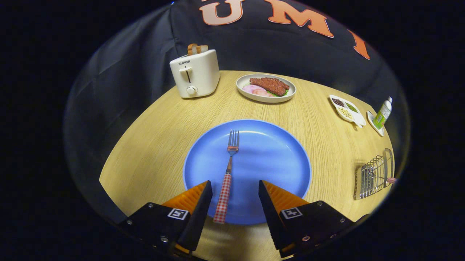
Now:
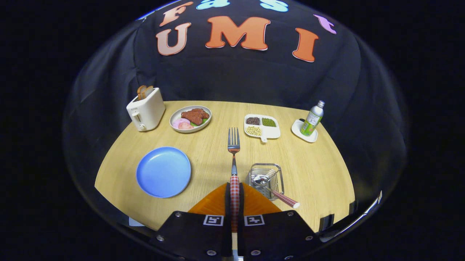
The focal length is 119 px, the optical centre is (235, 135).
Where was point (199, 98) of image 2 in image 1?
[261, 71]
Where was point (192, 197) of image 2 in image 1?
hidden
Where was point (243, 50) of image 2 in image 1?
[311, 32]
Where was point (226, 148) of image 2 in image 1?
[327, 129]
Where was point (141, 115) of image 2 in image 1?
[194, 72]
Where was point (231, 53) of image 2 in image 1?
[298, 31]
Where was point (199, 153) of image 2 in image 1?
[298, 133]
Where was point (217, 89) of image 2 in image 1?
[284, 64]
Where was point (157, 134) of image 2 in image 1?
[216, 102]
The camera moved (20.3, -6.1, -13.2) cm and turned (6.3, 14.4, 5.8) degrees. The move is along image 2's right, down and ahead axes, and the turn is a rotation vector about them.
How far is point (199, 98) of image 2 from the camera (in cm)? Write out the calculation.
Same point in image 1: (261, 71)
Lens distortion: too large to triangulate
Depth by eye ≈ 79.1 cm
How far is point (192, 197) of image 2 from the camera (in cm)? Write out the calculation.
Same point in image 1: hidden, so can't triangulate
Depth by eye ≈ 27.6 cm
